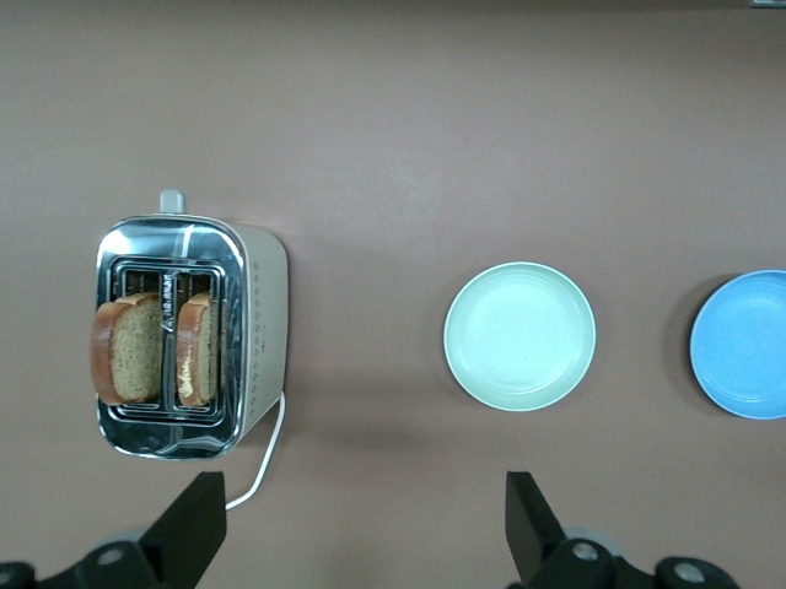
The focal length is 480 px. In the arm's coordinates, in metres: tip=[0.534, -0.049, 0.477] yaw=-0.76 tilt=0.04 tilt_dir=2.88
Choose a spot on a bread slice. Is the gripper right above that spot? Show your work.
Bread slice: pixel (127, 324)
Spot straight below the gripper: (402, 307)
Error right in the image ≈ -0.255 m
Error up in the image ≈ 0.013 m (measured parallel to the ground, though from here the point appears below the landing spot)
Image right, in the arm's axes = (cos(yaw), sin(yaw)) = (cos(-0.76), sin(-0.76)) = (0.725, -0.689)
Image up, in the arm's axes = (-sin(yaw), cos(yaw)) = (0.689, 0.725)
Move = error right * image right + error up * image up = -0.255 * (0.725, -0.689) + 0.013 * (0.689, 0.725) = (-0.176, 0.185) m
Target = tip + move = (0.534, -0.049) + (-0.176, 0.185) = (0.358, 0.136) m
Length of the move = sqrt((-0.176)^2 + 0.185^2) = 0.255 m
Lined up (within 0.02 m)? 0.255 >= 0.02, so no
